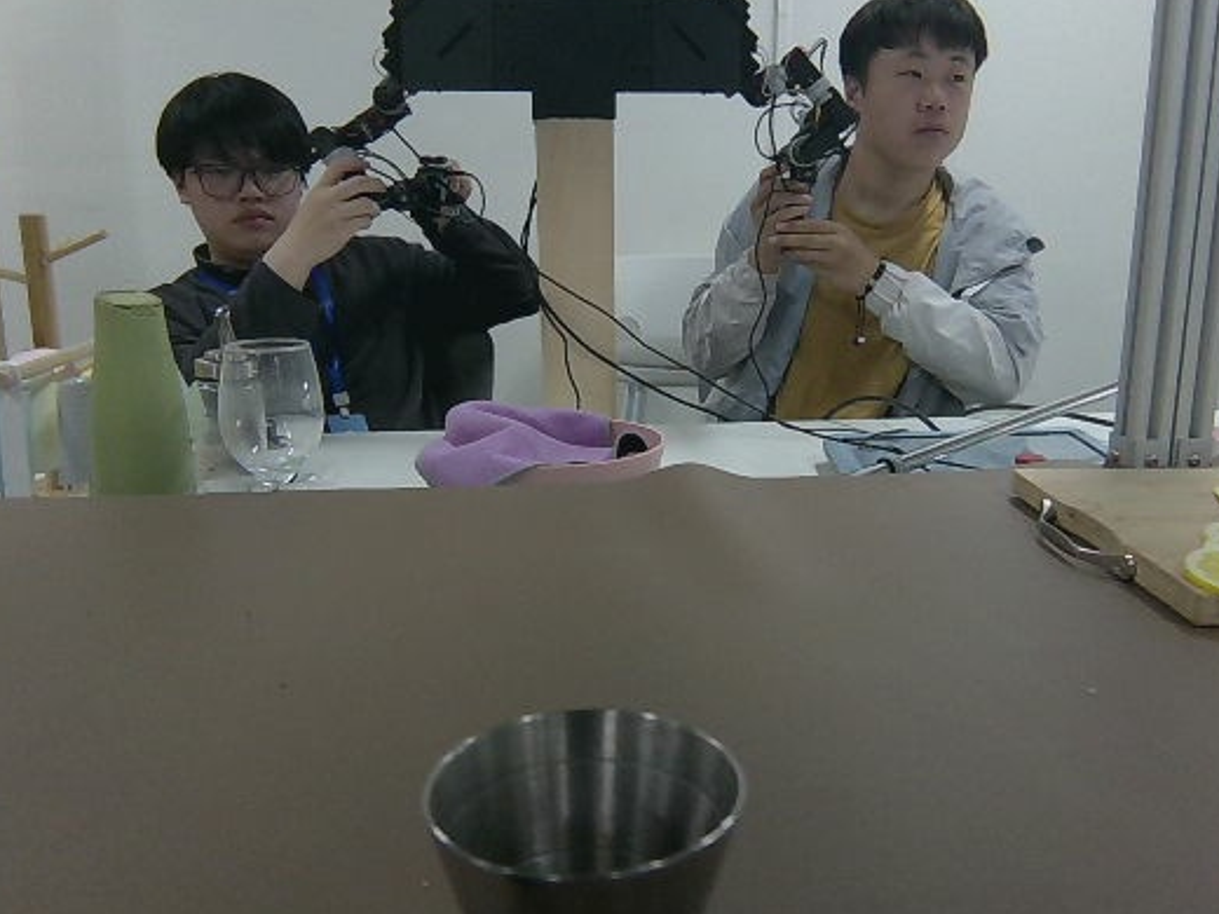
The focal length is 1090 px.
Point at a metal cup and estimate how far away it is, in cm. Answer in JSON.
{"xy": [580, 821], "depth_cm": 17.8}
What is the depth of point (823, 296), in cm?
156.2
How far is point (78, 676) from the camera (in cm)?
46.8
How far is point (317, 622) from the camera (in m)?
0.53
